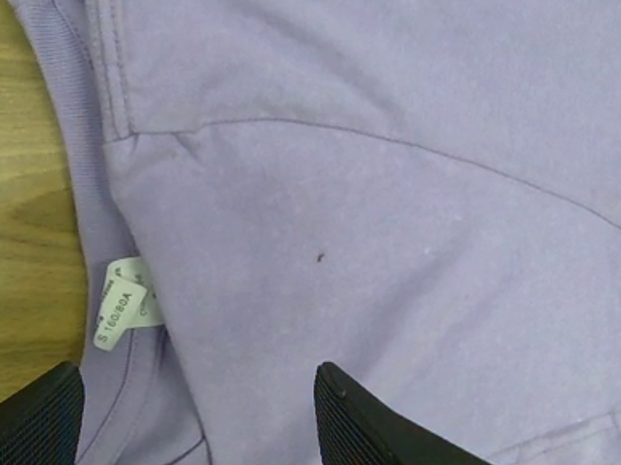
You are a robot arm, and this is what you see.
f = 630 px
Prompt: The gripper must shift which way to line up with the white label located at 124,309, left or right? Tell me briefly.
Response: Should be left.

